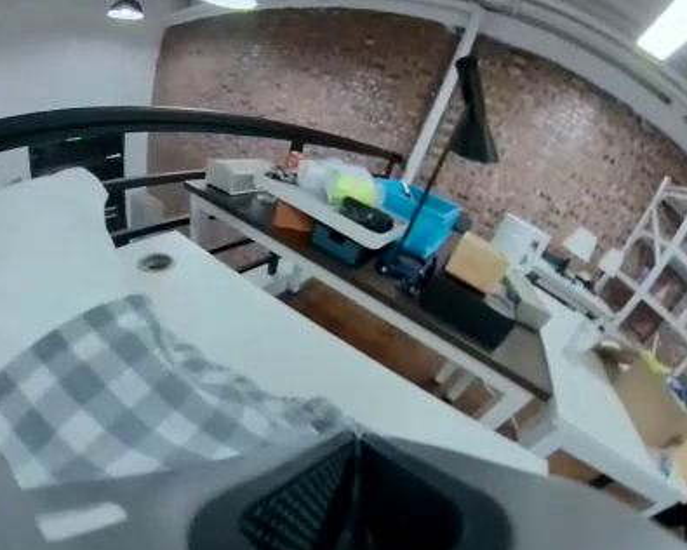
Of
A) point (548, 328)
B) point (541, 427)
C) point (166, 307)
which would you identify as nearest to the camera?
point (166, 307)

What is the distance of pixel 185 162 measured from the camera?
14.334 ft

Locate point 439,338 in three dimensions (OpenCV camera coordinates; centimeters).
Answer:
(20.8, 13.6, 53.6)

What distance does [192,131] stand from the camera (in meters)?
0.806

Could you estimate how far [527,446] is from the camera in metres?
0.418

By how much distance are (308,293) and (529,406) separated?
167.8 cm

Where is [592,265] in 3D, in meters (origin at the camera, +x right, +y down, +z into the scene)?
(2.321, -0.160, 1.890)

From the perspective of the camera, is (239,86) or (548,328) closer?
(548,328)

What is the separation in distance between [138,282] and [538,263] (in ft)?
6.971

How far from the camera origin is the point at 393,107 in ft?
8.153

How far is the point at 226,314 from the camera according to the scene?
0.365 metres

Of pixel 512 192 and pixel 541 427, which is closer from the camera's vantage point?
pixel 541 427

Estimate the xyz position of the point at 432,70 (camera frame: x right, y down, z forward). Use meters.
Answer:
(0.827, -2.022, 2.186)

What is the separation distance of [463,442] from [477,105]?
0.622 m

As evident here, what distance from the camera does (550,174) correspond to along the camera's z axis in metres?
1.936

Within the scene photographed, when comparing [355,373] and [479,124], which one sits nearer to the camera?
[355,373]

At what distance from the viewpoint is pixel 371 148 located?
200.6 centimetres

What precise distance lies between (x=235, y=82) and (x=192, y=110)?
11.928 feet

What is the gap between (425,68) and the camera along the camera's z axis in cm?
221.1

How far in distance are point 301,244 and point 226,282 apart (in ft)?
0.881

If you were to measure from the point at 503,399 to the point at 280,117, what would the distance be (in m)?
3.742

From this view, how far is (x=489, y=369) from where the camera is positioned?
19.55 inches

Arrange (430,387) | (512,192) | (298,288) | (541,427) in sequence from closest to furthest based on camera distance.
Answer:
(541,427), (430,387), (298,288), (512,192)
